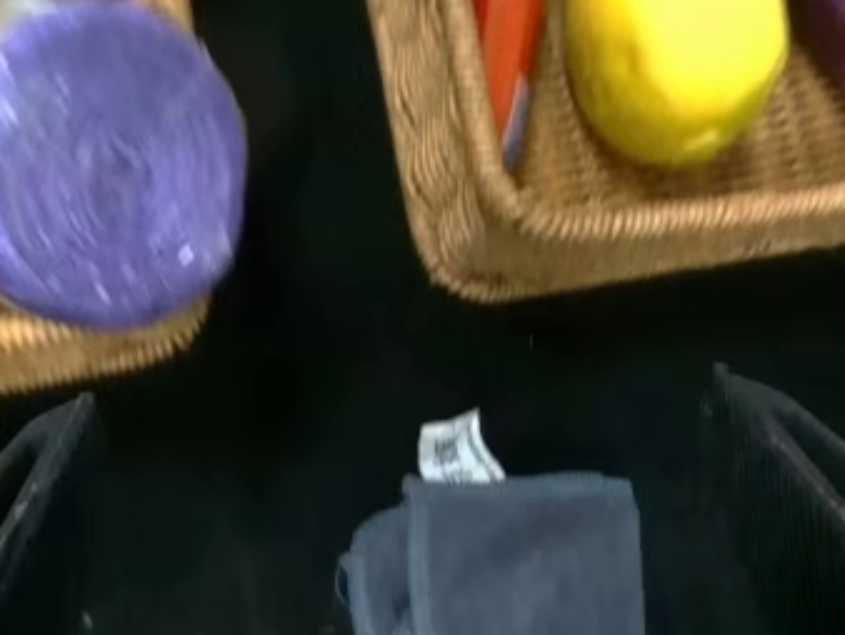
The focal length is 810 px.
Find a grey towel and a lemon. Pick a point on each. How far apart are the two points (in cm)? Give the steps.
Grey towel: pixel (493, 568), depth ≈ 26.1 cm
Lemon: pixel (671, 51), depth ≈ 24.0 cm
Gap in the image plane ≈ 16.6 cm
Depth gap = 26.1 - 24.0 = 2.1 cm
Straight-line distance = √(gap in the image plane² + depth gap²) = √(16.6² + 2.1²) = 16.7 cm
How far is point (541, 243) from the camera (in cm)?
22.7
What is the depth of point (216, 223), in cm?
17.2
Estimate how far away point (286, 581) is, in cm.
26.4
